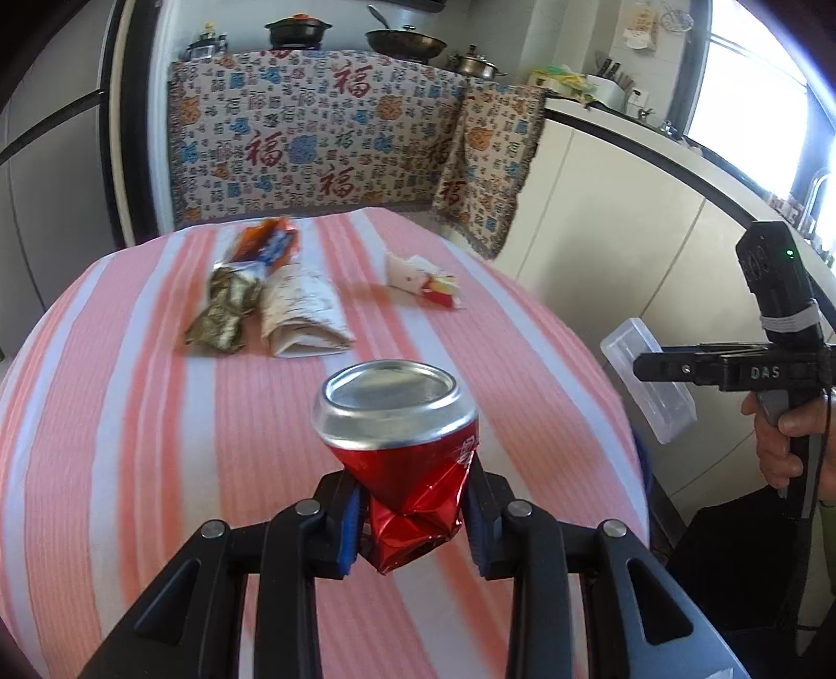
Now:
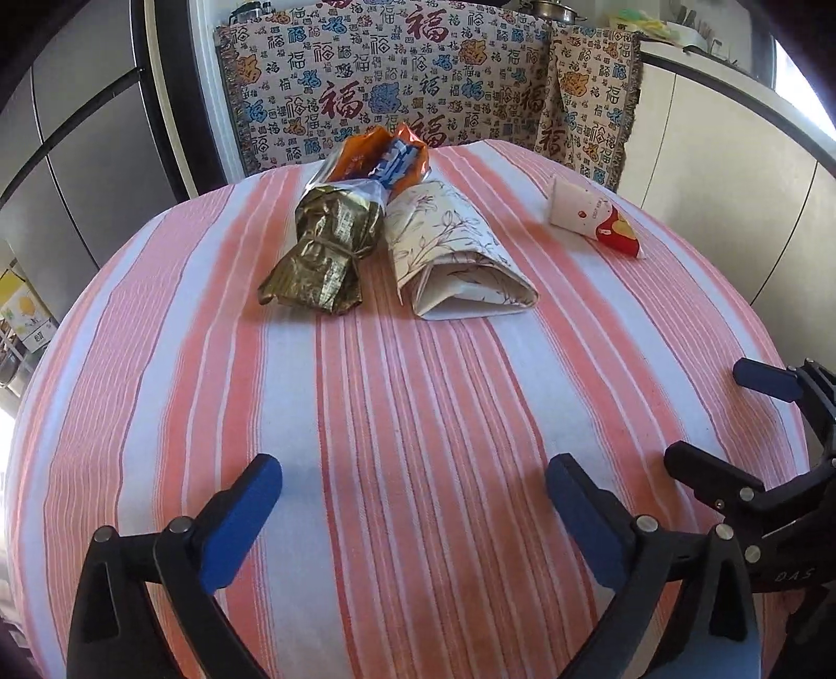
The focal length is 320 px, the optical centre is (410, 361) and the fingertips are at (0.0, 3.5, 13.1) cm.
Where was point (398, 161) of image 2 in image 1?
[278, 244]
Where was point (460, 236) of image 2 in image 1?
[298, 307]
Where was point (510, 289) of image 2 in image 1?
[334, 338]
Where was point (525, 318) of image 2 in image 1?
[345, 356]
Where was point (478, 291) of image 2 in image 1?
[311, 340]
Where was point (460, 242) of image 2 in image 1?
[296, 311]
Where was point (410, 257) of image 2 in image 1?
[271, 319]
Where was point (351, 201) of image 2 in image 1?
[242, 278]
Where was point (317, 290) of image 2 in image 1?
[218, 338]
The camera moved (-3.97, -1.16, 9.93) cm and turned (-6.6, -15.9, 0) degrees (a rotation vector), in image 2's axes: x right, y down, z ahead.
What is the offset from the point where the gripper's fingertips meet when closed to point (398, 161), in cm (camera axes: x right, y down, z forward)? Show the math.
Same point in image 1: (278, 244)
Lens distortion: too large to triangulate
Depth ≈ 17.6 cm
Right of the camera ≈ -0.7 cm
Down from the camera ≈ -12.8 cm
From the fingertips = (right, down, depth) - fingertips = (-0.7, -12.8, 17.6) - (0.0, 3.5, 13.1) = (-0.7, -16.3, 4.5) cm
Between the fingers? no
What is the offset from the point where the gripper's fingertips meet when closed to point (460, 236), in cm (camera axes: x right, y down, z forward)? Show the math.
Same point in image 1: (298, 307)
Lens distortion: too large to triangulate
Depth ≈ 12.7 cm
Right of the camera ≈ 2.1 cm
Down from the camera ≈ -5.3 cm
From the fingertips = (right, down, depth) - fingertips = (2.1, -5.3, 12.7) - (0.0, 3.5, 13.1) = (2.1, -8.8, -0.4) cm
Between the fingers? no
